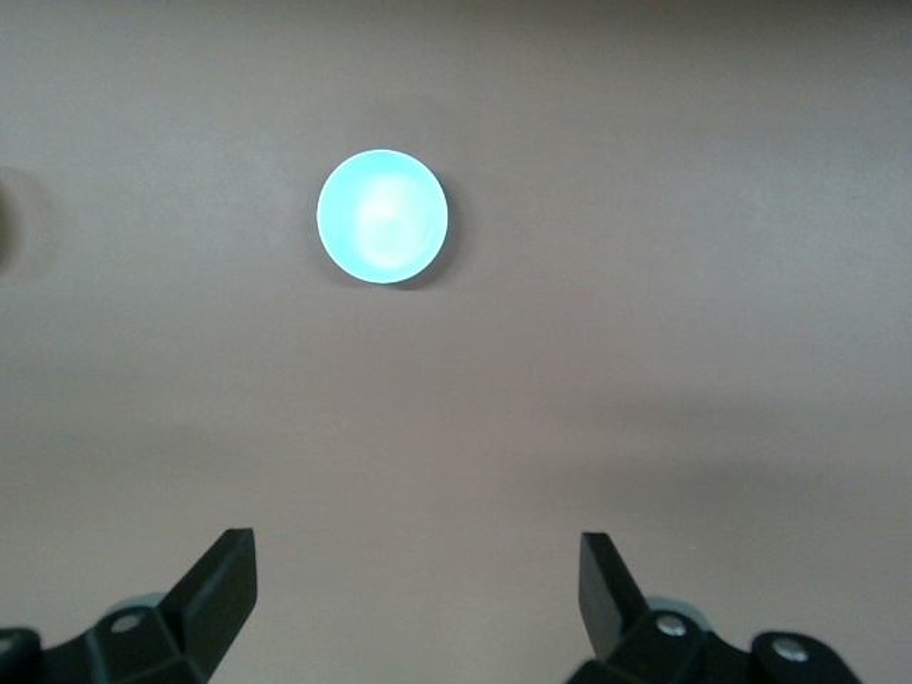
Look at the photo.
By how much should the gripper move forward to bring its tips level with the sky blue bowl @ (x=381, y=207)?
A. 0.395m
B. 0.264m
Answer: A
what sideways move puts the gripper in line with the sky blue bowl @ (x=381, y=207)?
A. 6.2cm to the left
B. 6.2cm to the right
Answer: A
